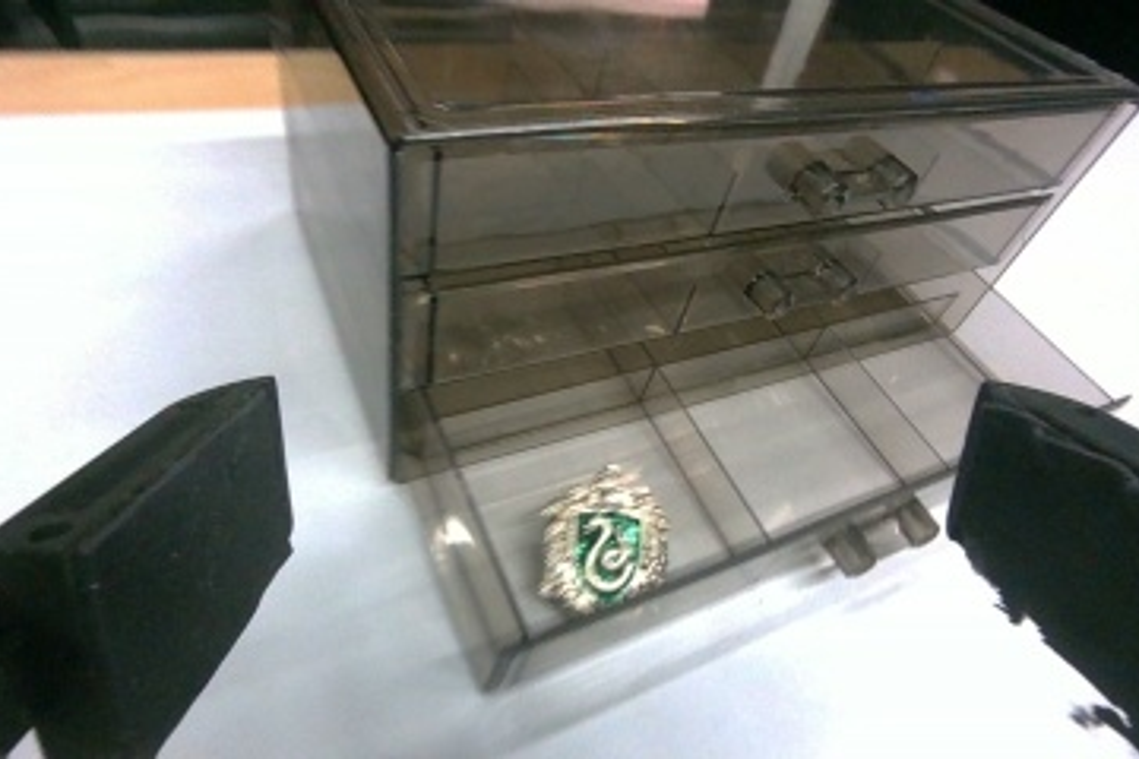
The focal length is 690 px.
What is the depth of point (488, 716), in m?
0.158
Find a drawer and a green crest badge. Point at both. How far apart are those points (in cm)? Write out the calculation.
Drawer: at (517, 314), depth ~ 16.2 cm
Green crest badge: at (605, 517), depth ~ 19.5 cm
Offset across the image ~ 5.9 cm
Depth offset = 19.5 - 16.2 = 3.3 cm
Straight-line distance = sqrt(offset across the image**2 + depth offset**2) = sqrt(5.9**2 + 3.3**2) = 6.8 cm
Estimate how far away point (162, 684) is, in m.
0.064
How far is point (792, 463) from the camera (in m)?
0.223
